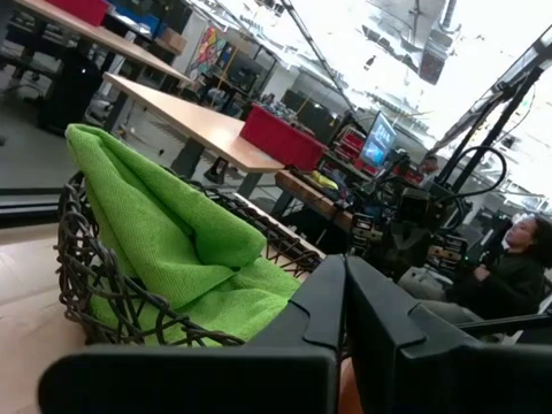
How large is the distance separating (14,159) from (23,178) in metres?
0.239

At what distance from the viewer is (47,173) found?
261.2 cm

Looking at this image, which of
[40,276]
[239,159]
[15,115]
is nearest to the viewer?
[40,276]

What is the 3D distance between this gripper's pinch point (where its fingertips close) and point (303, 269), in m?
0.645

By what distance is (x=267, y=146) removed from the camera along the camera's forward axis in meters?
2.262

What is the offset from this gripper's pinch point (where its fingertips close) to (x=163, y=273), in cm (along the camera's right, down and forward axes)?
(-11.2, 3.4, 20.6)

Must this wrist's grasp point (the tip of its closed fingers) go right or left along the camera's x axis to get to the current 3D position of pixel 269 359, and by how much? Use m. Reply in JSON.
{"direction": "left", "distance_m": 0.022}

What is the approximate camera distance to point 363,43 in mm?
5337

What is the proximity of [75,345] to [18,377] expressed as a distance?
0.050 m

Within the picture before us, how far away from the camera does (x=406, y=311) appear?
0.224 feet

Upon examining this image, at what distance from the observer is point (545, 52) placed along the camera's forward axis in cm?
249.8

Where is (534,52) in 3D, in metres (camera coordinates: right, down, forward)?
(1.953, -1.175, 2.628)

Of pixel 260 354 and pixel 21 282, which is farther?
pixel 21 282

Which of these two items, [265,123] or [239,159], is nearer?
[239,159]

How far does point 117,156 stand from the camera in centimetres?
35.2

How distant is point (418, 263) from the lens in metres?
0.543

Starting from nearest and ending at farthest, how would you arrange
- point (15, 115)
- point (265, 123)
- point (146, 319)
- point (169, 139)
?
point (146, 319)
point (265, 123)
point (15, 115)
point (169, 139)

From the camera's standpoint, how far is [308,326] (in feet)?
0.211

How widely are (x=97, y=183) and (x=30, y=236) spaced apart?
0.160 meters

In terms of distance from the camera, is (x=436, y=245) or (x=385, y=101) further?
(x=385, y=101)

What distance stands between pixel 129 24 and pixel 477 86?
4432 millimetres

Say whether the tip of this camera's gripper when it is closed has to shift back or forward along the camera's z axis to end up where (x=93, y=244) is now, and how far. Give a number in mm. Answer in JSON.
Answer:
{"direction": "forward", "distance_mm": 165}

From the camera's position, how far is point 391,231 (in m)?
0.556

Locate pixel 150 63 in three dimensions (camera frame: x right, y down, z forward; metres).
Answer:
(-1.066, -1.223, 3.302)

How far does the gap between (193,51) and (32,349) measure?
18.508ft

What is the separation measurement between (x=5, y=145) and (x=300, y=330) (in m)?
3.158

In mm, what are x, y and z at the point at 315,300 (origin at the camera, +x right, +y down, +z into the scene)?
(8, 19, 74)
